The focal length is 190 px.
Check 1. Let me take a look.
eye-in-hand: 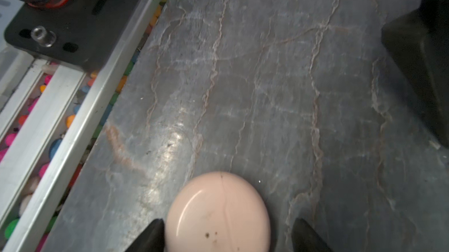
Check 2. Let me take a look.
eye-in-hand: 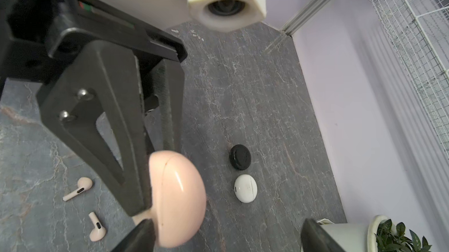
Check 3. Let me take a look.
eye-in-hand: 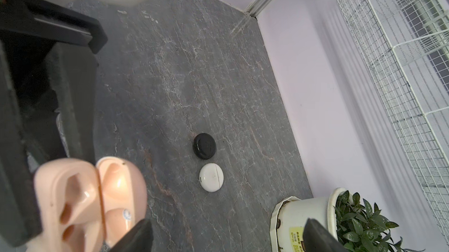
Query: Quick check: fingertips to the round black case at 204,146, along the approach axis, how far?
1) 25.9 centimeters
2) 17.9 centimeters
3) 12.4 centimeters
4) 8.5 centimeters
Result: 1)
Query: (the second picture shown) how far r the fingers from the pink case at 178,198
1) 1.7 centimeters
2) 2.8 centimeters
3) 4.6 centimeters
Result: 2)
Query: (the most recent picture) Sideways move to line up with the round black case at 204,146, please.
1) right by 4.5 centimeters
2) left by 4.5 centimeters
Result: 2)
